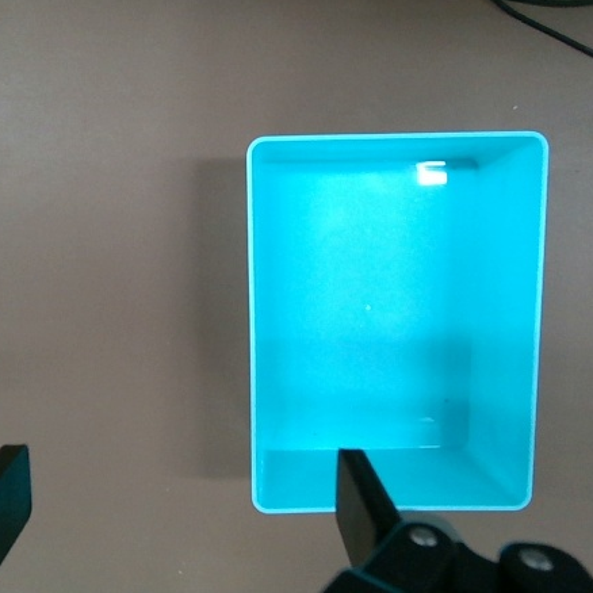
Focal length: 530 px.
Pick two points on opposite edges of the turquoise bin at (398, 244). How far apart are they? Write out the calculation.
Actual span ≈ 25.6 cm
Opposite edges: (251, 324), (539, 320)
Span in pixels = sqrt((539 - 251)^2 + (324 - 320)^2) = 288 px
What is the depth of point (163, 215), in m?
0.528
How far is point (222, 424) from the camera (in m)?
0.551
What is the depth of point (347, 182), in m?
0.519
